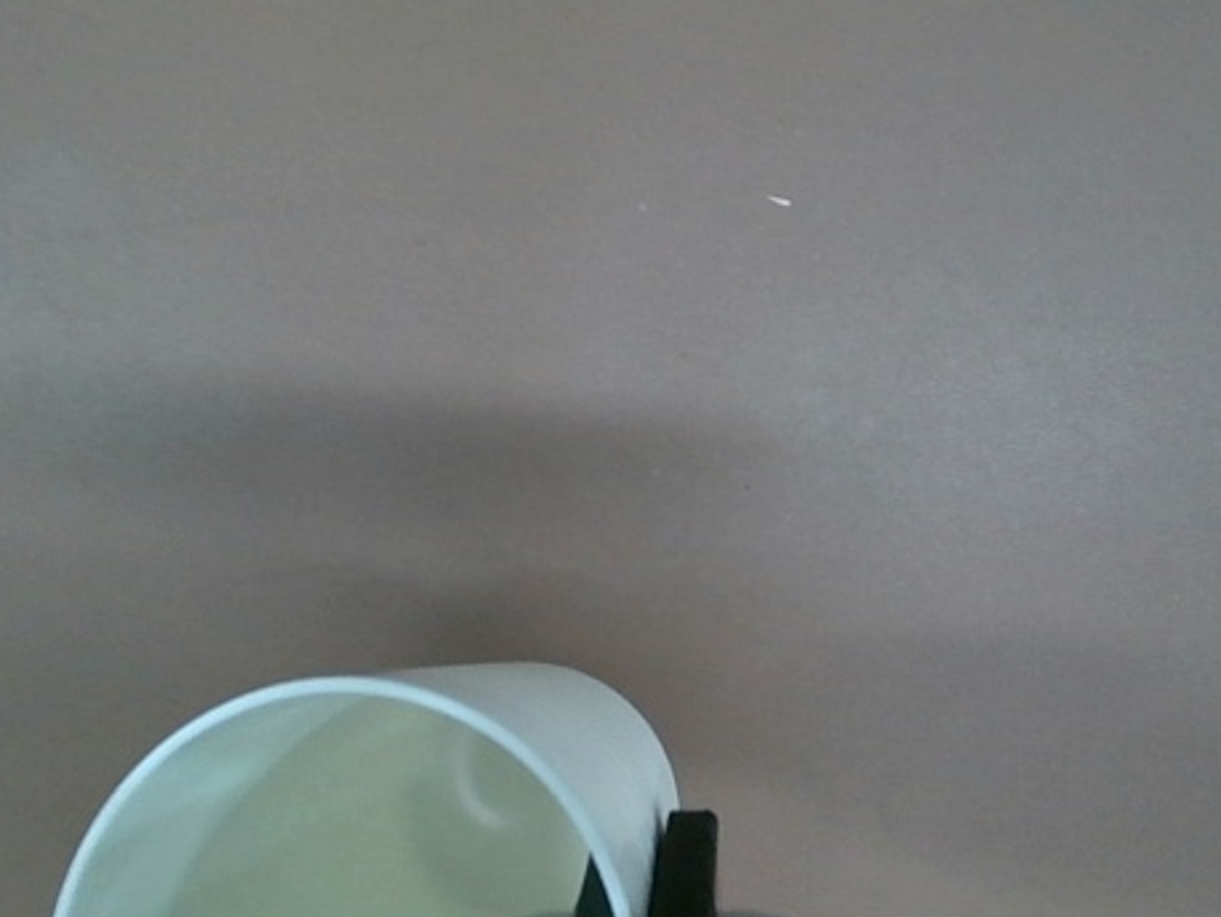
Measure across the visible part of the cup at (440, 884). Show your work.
Physical span ≈ 7.7 cm
Opposite edges: (69, 879), (650, 887)
Apparent span = √((650 − 69)² + (887 − 879)²) = 581 px
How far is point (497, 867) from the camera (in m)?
0.214
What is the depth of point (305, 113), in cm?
29.5
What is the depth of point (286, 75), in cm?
29.4
